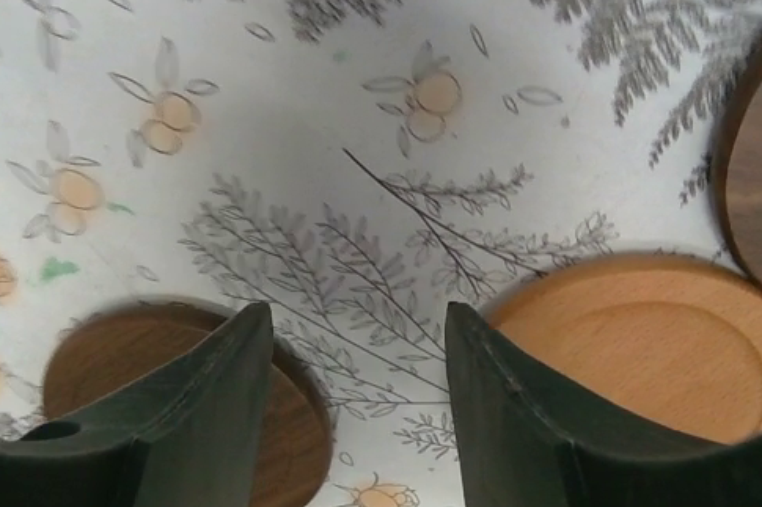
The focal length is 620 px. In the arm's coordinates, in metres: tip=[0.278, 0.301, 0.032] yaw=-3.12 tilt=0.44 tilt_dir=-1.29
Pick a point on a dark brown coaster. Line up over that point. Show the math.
Dark brown coaster: pixel (112, 358)
Spot straight below the gripper: (364, 286)
Gap right in the image ~ -0.072 m
Gap up in the image ~ -0.026 m
Image right, in the arm's axes = (cos(yaw), sin(yaw)) = (cos(-3.12), sin(-3.12)) = (-1.000, -0.022)
Image up, in the arm's axes = (-sin(yaw), cos(yaw)) = (0.022, -1.000)
Move = gap right * image right + gap up * image up = -0.072 * (-1.000, -0.022) + (-0.026) * (0.022, -1.000) = (0.071, 0.028) m
Goal = tip + move = (0.278, 0.301) + (0.071, 0.028) = (0.349, 0.329) m
Length of the move = sqrt(0.071**2 + 0.028**2) = 0.076 m
Lined up to begin with (within 0.02 m)? 0.076 >= 0.02, so no
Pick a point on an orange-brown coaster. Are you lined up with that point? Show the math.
Orange-brown coaster: pixel (654, 339)
Spot straight below the gripper: (364, 286)
Gap right in the image ~ 0.074 m
Gap up in the image ~ -0.008 m
Image right, in the arm's axes = (cos(yaw), sin(yaw)) = (cos(-3.12), sin(-3.12)) = (-1.000, -0.022)
Image up, in the arm's axes = (-sin(yaw), cos(yaw)) = (0.022, -1.000)
Move = gap right * image right + gap up * image up = 0.074 * (-1.000, -0.022) + (-0.008) * (0.022, -1.000) = (-0.074, 0.006) m
Goal = tip + move = (0.278, 0.301) + (-0.074, 0.006) = (0.204, 0.307) m
Length of the move = sqrt((-0.074)**2 + 0.006**2) = 0.074 m
Lined up (within 0.02 m)? 0.074 >= 0.02, so no
